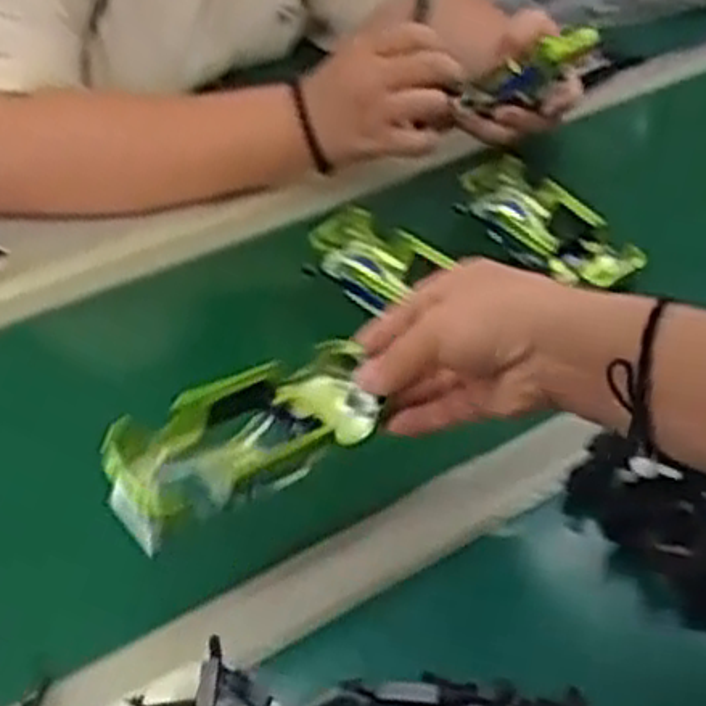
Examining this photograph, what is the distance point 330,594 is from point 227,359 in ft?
1.360

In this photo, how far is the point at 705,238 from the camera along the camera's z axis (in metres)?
1.161

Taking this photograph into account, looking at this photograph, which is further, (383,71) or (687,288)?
(687,288)

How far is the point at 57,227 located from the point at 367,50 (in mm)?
251

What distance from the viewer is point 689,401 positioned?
17.02 inches

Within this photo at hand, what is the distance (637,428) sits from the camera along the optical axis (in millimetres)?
457

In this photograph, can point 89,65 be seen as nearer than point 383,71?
No

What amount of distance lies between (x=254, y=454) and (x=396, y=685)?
135mm

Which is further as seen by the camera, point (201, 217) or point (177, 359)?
point (177, 359)

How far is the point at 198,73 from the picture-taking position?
3.410 feet

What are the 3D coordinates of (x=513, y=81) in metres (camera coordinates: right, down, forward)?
(0.110, -0.185, 0.778)

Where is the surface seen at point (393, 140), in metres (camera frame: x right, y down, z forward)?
(0.029, -0.150, 0.811)

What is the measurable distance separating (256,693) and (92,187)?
47.7cm

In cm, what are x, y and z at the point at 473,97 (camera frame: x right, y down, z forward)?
(8.6, -18.1, 80.9)

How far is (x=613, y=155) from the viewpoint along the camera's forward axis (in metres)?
1.079

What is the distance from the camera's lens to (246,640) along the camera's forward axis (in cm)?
48.7

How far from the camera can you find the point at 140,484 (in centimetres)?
49.7

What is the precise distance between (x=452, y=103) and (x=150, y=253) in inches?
9.30

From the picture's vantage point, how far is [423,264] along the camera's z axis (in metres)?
0.732

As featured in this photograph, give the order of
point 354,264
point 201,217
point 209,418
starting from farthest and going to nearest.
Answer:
point 201,217 > point 354,264 > point 209,418

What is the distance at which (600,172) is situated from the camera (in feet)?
3.617

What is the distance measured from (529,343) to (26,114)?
466mm

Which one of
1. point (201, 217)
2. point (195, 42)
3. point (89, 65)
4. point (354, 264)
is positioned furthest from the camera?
point (195, 42)
